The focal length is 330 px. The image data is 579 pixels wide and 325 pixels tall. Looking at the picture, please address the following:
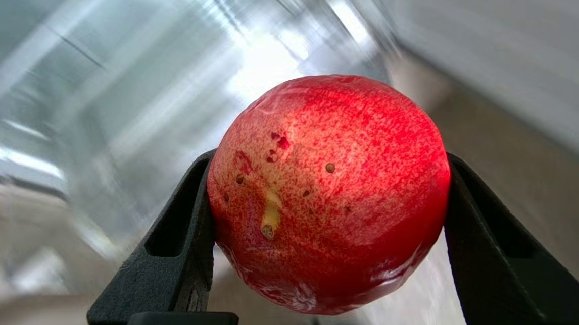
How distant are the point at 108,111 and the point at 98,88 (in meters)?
0.040

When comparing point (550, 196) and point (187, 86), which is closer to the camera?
point (187, 86)

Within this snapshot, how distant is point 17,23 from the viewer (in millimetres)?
415

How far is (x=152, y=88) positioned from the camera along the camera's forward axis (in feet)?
1.836

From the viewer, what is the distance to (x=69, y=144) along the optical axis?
55.2 centimetres

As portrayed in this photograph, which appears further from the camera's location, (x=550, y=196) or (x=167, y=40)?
(x=550, y=196)

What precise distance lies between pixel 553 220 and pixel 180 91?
108.1cm

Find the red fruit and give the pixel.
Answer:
(330, 194)

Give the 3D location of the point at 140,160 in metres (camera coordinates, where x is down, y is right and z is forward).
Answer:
(-0.004, -0.266, 0.592)

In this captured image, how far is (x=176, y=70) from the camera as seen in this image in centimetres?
55.6

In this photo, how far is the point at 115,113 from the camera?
563 mm

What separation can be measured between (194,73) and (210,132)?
10.2 cm

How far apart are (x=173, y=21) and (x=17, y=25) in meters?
0.199

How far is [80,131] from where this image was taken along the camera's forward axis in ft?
1.823

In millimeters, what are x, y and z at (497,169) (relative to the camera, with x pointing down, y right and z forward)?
(21, 677, 1052)

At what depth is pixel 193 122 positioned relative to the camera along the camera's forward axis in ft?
1.881

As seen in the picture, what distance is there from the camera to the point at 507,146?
3.473 ft

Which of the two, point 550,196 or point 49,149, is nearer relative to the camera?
point 49,149
